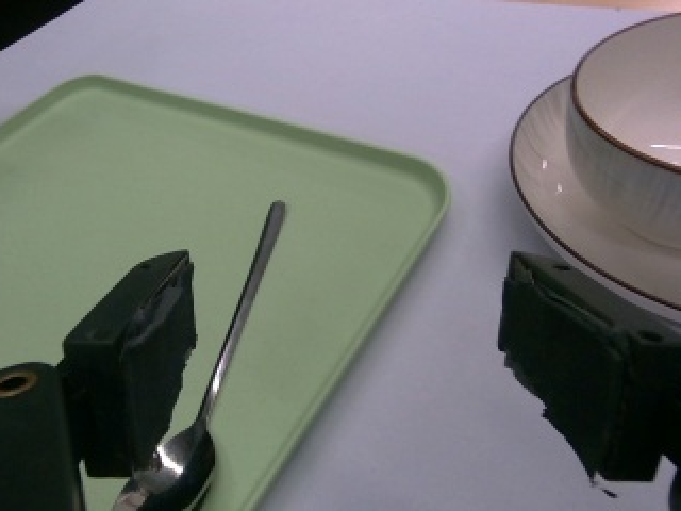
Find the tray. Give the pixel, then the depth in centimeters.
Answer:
(18, 213), 31.8 centimeters

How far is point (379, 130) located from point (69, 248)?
0.220 m

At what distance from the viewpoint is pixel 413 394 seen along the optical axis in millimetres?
203

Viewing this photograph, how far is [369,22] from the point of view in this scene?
419mm

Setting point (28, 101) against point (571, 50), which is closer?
point (571, 50)

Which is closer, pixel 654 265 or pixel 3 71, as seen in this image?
pixel 654 265

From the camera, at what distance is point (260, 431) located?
19.8 cm

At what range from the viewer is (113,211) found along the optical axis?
303 millimetres

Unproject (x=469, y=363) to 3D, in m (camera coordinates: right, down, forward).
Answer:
(0.056, 0.047, 0.208)

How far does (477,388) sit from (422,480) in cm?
4.5

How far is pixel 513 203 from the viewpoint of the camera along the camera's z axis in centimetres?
26.2

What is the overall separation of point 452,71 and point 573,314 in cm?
31.0

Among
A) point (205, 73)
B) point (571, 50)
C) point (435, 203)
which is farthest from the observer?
point (205, 73)

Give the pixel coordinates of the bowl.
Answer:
(667, 150)

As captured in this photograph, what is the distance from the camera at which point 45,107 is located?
15.85 inches

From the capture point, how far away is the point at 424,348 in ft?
0.706

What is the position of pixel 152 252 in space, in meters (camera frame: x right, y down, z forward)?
(-0.115, -0.002, 0.275)

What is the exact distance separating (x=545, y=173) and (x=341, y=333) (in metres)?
0.131

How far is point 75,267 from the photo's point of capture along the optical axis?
27.7cm

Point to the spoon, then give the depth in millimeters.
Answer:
(224, 345), 226 millimeters
